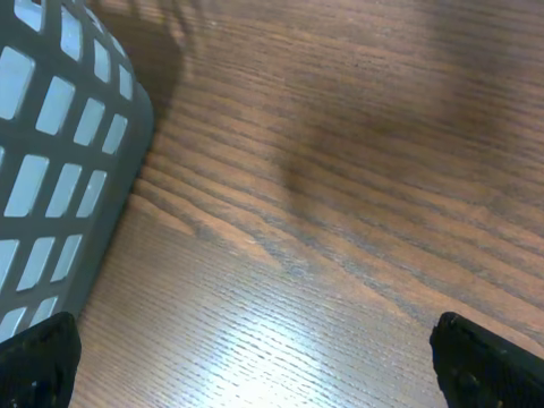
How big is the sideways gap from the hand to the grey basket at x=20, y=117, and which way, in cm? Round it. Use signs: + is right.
-8
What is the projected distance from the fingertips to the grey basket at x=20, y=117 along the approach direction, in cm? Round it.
5
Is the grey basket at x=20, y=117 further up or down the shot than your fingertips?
up
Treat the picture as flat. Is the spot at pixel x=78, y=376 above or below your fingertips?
below
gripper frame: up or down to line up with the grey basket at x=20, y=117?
up
